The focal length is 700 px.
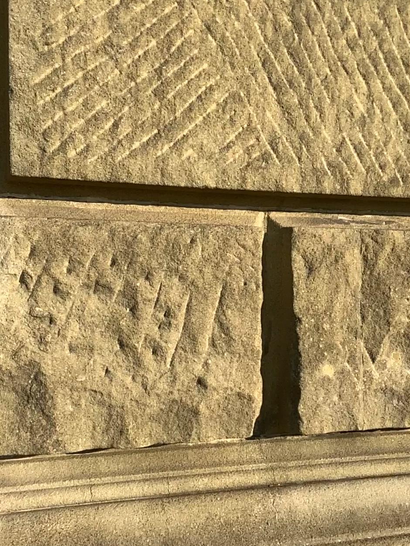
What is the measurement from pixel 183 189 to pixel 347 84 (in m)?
0.40

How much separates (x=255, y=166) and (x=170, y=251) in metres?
0.24

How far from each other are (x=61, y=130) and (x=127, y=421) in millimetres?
557

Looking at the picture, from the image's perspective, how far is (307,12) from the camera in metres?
1.43

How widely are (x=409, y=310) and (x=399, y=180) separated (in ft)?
0.93

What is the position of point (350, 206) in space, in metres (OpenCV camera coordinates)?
(0.33, -0.15, 1.57)

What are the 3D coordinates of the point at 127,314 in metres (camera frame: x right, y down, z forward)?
(-0.15, 0.08, 1.33)

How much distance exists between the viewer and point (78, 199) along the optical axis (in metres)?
1.35

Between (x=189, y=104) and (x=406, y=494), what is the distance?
97 cm

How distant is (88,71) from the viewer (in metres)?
1.29

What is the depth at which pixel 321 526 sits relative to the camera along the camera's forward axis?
143cm

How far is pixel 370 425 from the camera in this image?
1.50 meters

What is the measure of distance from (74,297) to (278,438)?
22.4 inches

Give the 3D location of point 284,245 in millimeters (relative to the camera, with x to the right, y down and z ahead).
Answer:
(167, -57, 1456)

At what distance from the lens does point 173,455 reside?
1.45m

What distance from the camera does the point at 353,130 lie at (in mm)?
1466

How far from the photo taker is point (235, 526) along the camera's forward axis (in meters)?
1.39

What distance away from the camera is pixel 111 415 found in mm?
1317
